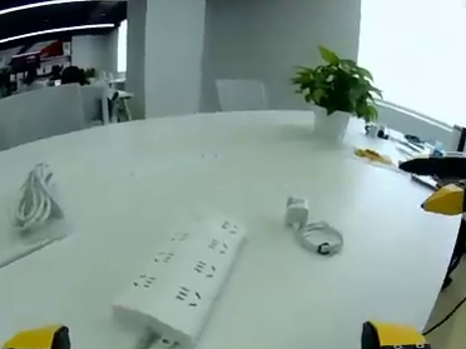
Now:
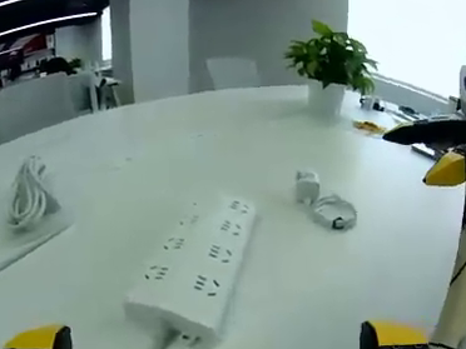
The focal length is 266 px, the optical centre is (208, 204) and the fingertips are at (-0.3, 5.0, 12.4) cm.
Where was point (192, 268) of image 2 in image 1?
[177, 280]
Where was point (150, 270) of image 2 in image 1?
[140, 279]
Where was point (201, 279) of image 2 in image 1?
[184, 290]
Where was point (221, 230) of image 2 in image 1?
[208, 248]
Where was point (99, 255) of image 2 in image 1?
[95, 262]
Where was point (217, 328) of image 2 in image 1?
[195, 335]
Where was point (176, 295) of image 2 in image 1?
[160, 303]
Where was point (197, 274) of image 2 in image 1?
[181, 286]
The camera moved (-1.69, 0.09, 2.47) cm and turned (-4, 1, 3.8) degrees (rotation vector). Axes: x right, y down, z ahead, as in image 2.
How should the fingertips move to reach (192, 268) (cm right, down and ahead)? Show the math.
Match in image 1: (177, 280)
Lens distortion: small
With the camera's turn undone = (177, 280) rotated by (4, -1, -3.8) degrees = (177, 262)
Disparity in x = 177 - 192 = -15 px
Pixels from centre = 177 - 208 = -31 px
Depth = (focal length * move right - pixels from centre * move ahead) / disparity = (266 * (-1.69) - (-31) * 2.47) / (-15) = (-449.54 - (-76.57)) / (-15) = -372.97 / (-15) = 24.9 cm
Right of the camera = (x - centre x) * depth / focal length = (192 - 208) * 24.9 / 266 = -1.5 cm
Down from the camera = (y - centre y) * depth / focal length = (268 - 204) * 24.9 / 266 = 6.0 cm
Offset = (right, down, depth) - fingertips = (-1.5, 6.0, 24.9) - (-0.3, 5.0, 12.4) = (-1.2, 1.0, 12.5) cm
Between the fingers? no
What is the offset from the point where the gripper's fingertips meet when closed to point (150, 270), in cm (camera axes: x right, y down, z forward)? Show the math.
Match in image 1: (140, 279)
Lens distortion: small
With the camera's turn undone = (140, 279) rotated by (4, -1, -3.8) degrees = (141, 264)
Disparity in x = 141 - 150 = -9 px, too small to triangulate
Depth by eye ≈ 25.4 cm
Right of the camera ≈ -5.8 cm
Down from the camera ≈ 6.6 cm
Offset = (right, down, depth) - fingertips = (-5.8, 6.6, 25.4) - (-0.3, 5.0, 12.4) = (-5.5, 1.6, 13.0) cm
Between the fingers? no
